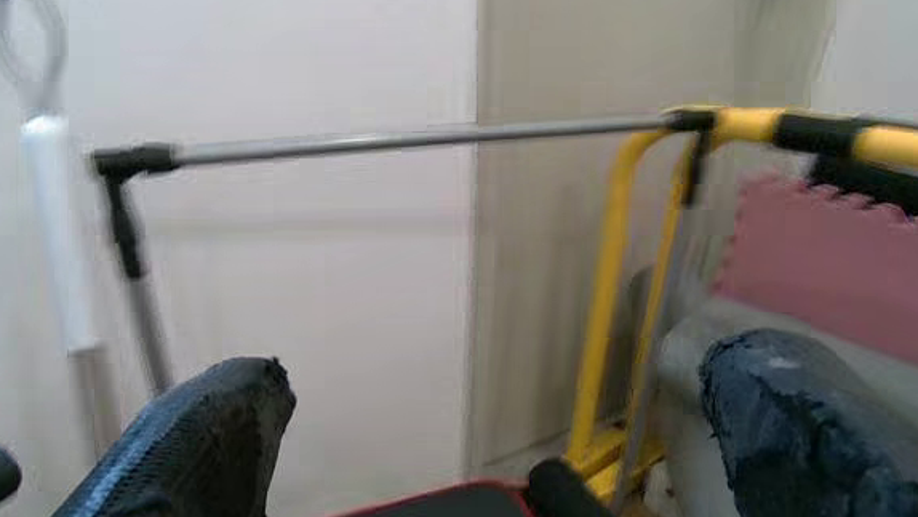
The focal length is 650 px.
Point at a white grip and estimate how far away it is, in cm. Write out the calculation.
Pixel: (51, 160)
Edge pixels: (43, 116), (91, 346)
Size in pixels = √((91 − 43)² + (346 − 116)²) = 235 px
True size ≈ 14.1 cm
Distance from the camera = focal length × true size ÷ size in pixels = 650 × 14.1 ÷ 235 = 39.0 cm
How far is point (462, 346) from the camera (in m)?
0.98
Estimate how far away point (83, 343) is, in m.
0.40
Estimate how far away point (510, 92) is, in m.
0.86
